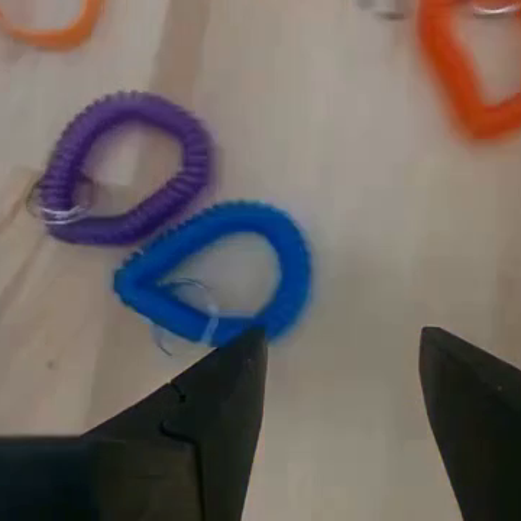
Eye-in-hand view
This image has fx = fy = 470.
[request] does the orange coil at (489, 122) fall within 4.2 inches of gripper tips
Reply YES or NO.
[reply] YES
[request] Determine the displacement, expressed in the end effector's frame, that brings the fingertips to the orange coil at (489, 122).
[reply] right by 1.8 inches, up by 1.8 inches and forward by 2.1 inches
